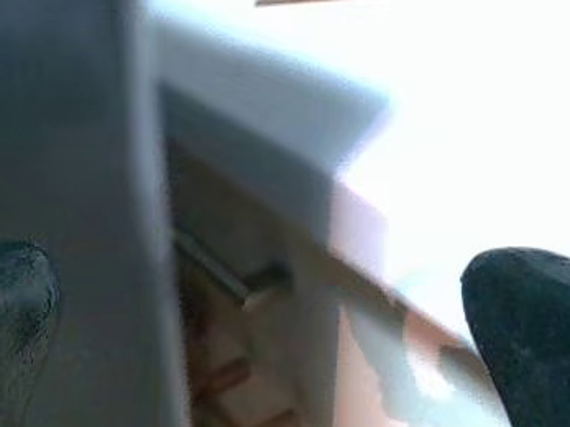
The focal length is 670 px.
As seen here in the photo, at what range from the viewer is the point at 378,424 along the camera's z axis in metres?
0.336

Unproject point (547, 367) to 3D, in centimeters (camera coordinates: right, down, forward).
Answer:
(3.2, 1.9, 8.5)

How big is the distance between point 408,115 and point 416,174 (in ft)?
0.163

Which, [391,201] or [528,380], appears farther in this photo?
[391,201]

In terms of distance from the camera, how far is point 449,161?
0.874 feet

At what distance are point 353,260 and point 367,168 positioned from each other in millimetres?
39

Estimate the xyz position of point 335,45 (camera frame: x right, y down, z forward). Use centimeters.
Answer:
(2.7, -9.3, 37.2)

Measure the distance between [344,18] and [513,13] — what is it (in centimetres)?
10.0

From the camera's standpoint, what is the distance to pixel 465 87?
321 mm

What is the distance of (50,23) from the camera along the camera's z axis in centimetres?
10.8

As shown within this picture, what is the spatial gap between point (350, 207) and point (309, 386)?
0.149 m

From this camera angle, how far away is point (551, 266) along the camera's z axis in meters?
0.091

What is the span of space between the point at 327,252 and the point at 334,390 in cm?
9.8

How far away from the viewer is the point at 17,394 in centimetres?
8.4

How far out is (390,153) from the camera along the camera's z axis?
0.274m

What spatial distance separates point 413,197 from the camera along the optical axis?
0.247 meters

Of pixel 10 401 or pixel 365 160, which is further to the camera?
pixel 365 160

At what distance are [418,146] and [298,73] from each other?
0.091 meters

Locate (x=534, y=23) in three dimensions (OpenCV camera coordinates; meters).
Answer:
(0.142, -0.109, 0.398)

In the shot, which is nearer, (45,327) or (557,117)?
(45,327)

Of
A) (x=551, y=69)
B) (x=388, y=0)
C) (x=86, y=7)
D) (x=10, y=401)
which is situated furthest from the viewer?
(x=388, y=0)

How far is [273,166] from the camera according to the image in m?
0.297

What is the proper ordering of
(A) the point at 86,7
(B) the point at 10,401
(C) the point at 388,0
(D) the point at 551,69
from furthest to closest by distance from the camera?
(C) the point at 388,0
(D) the point at 551,69
(A) the point at 86,7
(B) the point at 10,401
